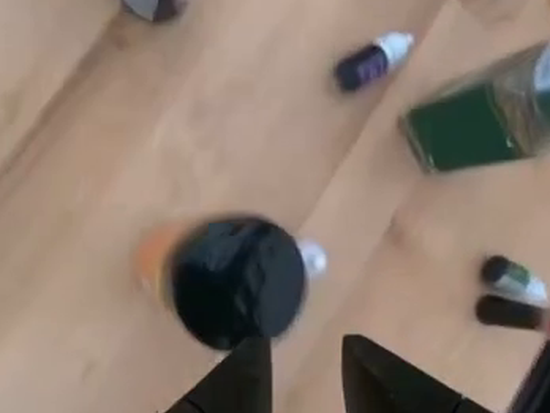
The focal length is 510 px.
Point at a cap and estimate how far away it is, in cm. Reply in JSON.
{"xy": [237, 280], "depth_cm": 16.3}
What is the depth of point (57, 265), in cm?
24.9
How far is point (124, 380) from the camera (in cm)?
26.5
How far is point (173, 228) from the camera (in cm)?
26.4
